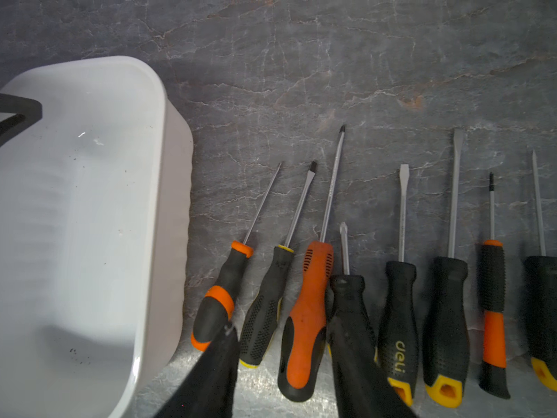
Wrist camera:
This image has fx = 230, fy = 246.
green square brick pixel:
No green square brick in view
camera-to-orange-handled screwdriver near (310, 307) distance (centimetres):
16.7
